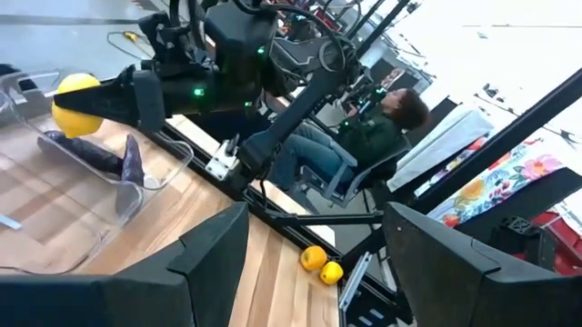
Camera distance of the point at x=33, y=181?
Roughly 0.426 m.
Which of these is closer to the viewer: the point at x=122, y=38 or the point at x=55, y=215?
Looks like the point at x=55, y=215.
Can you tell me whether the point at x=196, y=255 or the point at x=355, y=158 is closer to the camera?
The point at x=196, y=255 is closest.
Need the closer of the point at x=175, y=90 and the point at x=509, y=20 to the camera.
The point at x=175, y=90.
